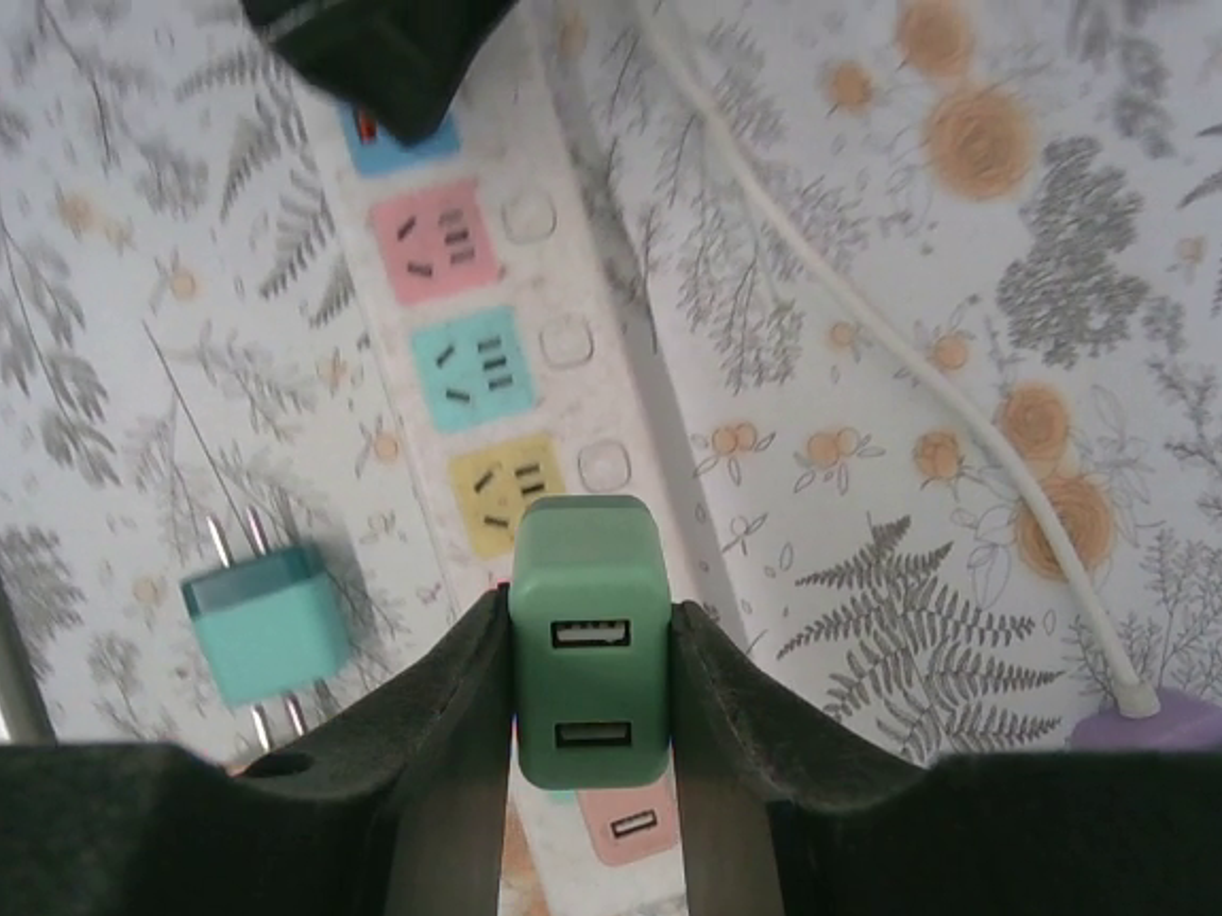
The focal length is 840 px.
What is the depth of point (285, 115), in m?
0.288
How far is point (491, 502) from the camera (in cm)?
26.8
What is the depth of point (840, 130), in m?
0.304
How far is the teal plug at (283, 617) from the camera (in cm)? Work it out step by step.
Actual size ≈ 4.4 cm
Edge pixels: (202, 650), (334, 597)
Apparent size = sqrt((334 - 202)^2 + (650 - 597)^2) = 142 px
Depth = focal length * actual size / apparent size = 840 * 4.4 / 142 = 26.0 cm
